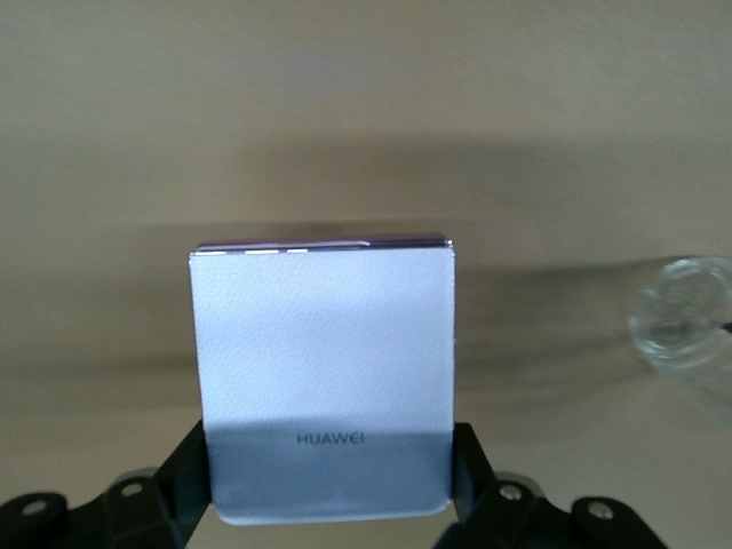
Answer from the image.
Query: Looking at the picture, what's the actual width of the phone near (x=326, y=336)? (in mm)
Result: 73
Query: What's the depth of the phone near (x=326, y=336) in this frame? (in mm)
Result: 126
